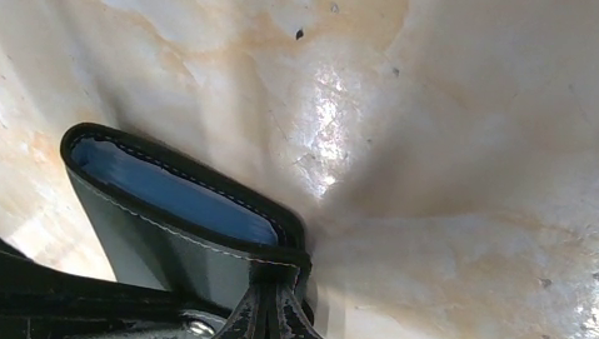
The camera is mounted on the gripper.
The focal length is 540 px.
Question: From this vantage point, how far off is the spot at x=378, y=75?
Answer: 3.5 inches

Question: Which of the spot at x=179, y=300 and the spot at x=260, y=260 is at the greater distance from the camera?
Answer: the spot at x=179, y=300

Question: Judging by depth only, is the spot at x=208, y=8 nearer to the viewer than the spot at x=507, y=43? Reply YES or NO.
Answer: NO

